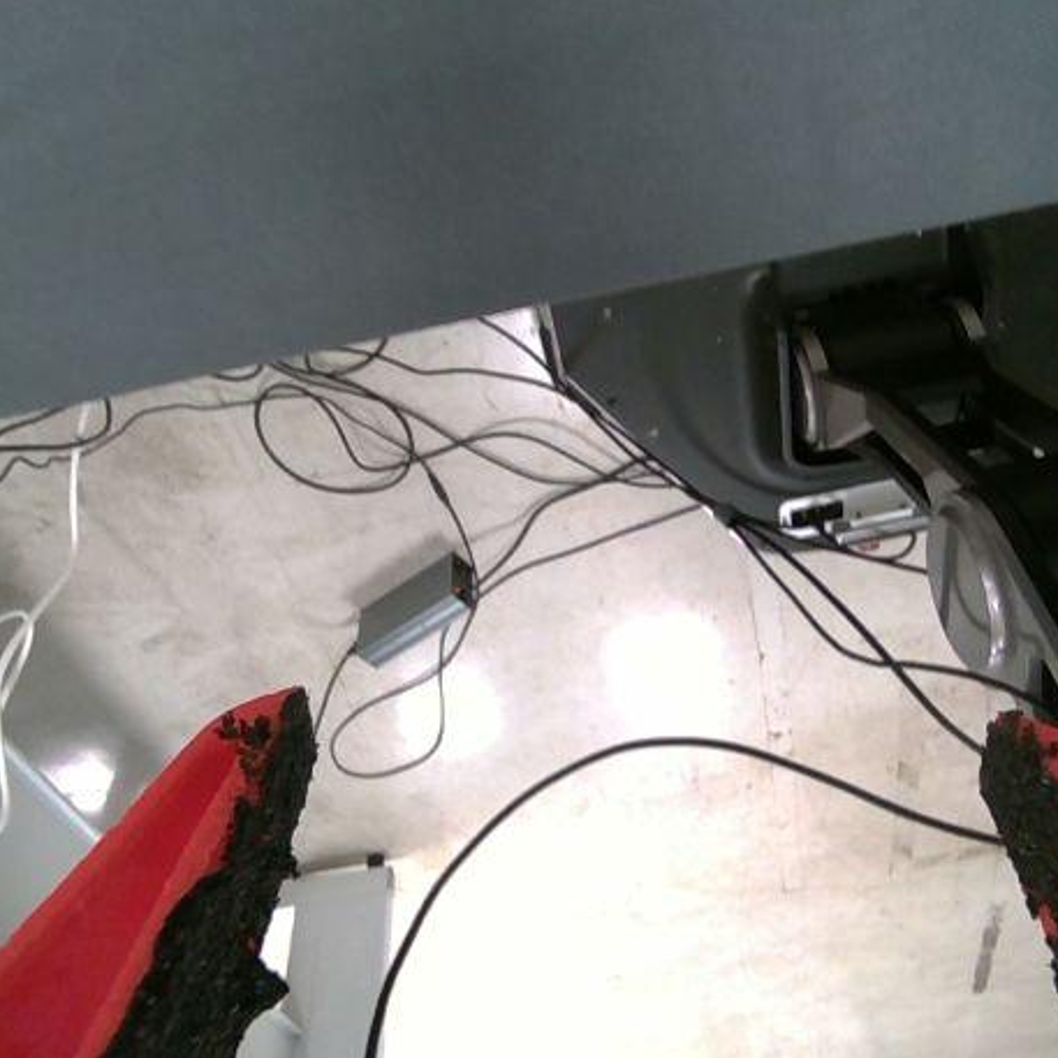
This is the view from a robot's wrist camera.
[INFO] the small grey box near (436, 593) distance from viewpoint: 1.512 meters
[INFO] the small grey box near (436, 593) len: 0.236 meters
